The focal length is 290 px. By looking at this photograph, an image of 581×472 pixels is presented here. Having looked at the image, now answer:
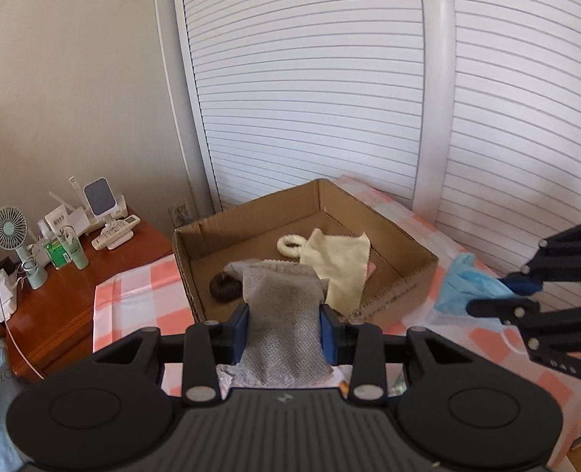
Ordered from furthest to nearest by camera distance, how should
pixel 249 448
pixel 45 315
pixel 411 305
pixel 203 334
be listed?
pixel 45 315
pixel 411 305
pixel 203 334
pixel 249 448

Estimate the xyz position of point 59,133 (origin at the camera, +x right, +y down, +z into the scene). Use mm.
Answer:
(-643, -291, 566)

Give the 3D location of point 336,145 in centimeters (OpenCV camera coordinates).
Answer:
(9.8, -19.4, 58.5)

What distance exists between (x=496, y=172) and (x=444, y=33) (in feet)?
0.740

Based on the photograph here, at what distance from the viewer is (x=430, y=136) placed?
1.322ft

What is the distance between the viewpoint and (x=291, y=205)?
44.9 cm

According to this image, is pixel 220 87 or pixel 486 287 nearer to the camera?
pixel 486 287

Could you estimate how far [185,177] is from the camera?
3.164 feet

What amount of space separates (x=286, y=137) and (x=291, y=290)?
1.918 feet

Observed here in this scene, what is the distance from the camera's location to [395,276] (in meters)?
0.343

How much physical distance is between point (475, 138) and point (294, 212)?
31.9 centimetres

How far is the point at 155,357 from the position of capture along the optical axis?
0.077 meters

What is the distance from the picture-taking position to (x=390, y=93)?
0.443 m

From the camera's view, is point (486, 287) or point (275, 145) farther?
point (275, 145)

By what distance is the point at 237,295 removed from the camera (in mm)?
336

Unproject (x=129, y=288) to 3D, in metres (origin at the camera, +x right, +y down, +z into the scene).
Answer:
(-0.248, 0.080, 0.385)

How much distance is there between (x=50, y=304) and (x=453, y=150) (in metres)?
0.820

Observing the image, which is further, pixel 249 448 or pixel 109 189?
pixel 109 189

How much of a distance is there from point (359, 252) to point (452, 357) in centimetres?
30.8

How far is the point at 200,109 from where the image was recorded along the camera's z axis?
2.722 ft

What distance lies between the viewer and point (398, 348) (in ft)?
0.297

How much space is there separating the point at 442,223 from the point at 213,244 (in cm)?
39.7

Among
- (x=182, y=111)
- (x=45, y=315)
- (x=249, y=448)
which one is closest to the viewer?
(x=249, y=448)
